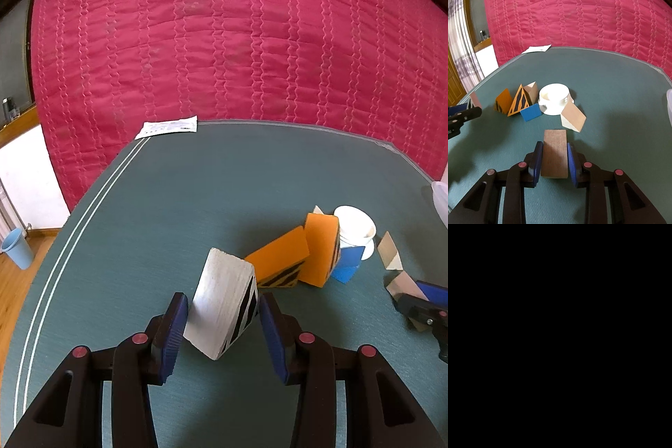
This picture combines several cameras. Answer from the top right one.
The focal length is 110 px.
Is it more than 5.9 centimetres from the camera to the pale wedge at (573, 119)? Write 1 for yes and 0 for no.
1
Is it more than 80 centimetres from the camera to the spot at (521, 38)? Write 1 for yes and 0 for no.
0
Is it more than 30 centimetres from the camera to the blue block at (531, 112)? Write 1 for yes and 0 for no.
0
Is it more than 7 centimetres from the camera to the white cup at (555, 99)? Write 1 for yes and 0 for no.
1
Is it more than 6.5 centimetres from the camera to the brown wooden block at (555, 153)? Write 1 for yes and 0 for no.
1
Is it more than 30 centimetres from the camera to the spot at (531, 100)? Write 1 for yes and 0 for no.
0
